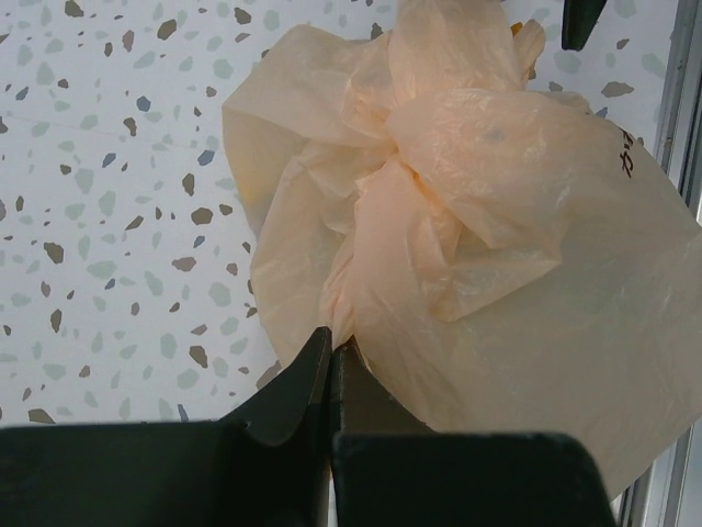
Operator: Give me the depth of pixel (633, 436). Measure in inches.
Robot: ~6.9 inches
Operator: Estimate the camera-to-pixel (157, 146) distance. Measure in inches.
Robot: ~14.2 inches
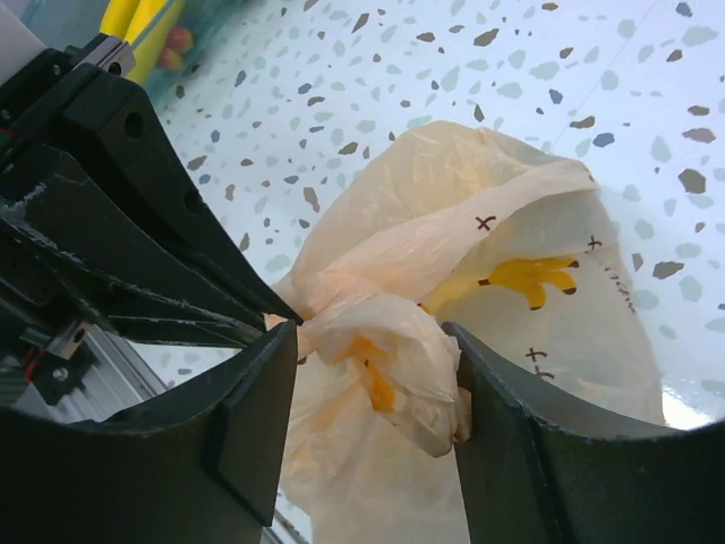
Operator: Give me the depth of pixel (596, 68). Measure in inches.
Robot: ~14.7 inches
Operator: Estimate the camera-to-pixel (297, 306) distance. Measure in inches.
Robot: ~7.6 inches
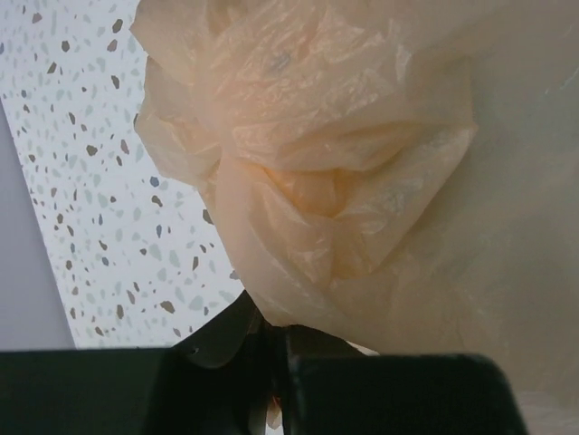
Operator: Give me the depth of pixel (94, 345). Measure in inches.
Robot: ~20.6 inches
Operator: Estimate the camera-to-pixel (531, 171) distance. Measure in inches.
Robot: ~7.6 inches
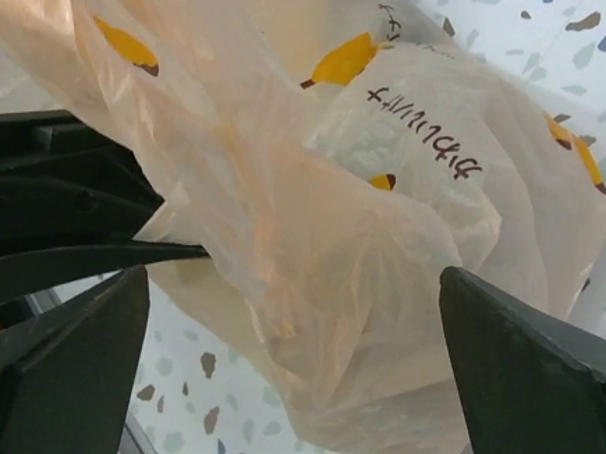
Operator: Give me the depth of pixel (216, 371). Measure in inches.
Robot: ~16.2 inches
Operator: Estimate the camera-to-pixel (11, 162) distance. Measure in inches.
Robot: ~8.0 inches
